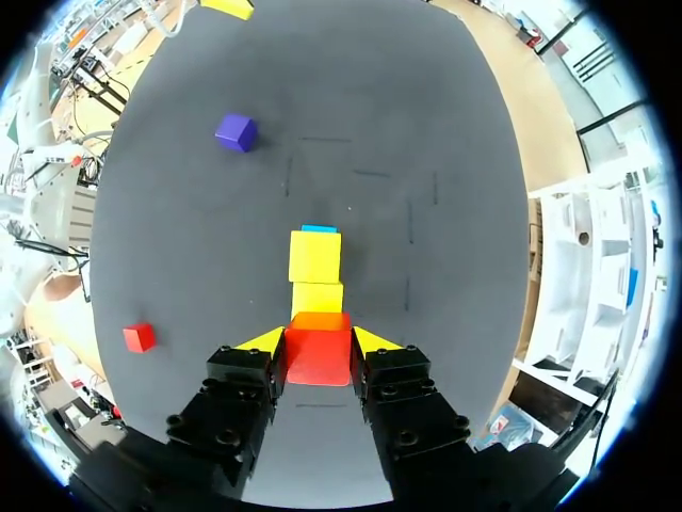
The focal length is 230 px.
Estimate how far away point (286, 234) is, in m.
0.222
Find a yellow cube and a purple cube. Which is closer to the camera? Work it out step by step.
Yellow cube: pixel (313, 251), depth: about 13.4 cm
Purple cube: pixel (238, 130), depth: about 19.2 cm
Depths: 13.4 < 19.2
Answer: yellow cube
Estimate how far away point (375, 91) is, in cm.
23.0
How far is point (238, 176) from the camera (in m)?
0.221
